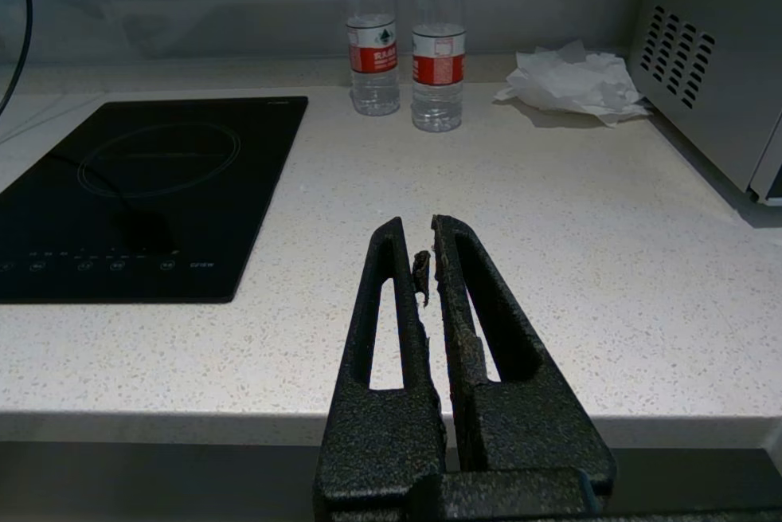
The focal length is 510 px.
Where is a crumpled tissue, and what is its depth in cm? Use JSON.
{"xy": [572, 80], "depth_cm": 66.3}
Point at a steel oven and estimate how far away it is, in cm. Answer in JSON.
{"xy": [752, 70], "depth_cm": 45.5}
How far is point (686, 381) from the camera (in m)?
0.338
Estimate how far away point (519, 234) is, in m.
0.469
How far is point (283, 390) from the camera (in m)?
0.344
